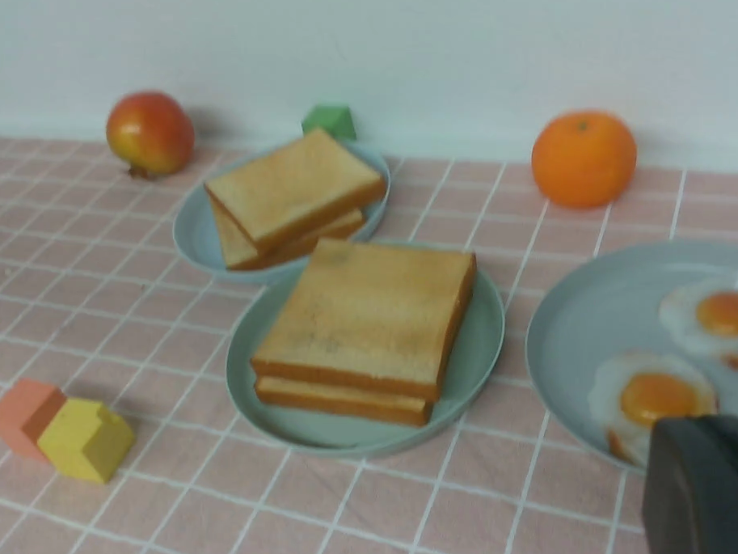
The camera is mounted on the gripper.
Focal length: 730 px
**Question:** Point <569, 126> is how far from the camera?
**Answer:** 21 in, roughly.

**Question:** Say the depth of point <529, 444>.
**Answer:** 16 in.

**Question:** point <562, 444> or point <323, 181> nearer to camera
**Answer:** Should be point <562, 444>.

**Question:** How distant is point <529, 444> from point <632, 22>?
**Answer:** I'd say 13 in.

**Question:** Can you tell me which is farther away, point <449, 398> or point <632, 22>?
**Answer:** Point <632, 22> lies farther out.

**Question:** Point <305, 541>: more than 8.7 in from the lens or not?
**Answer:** yes

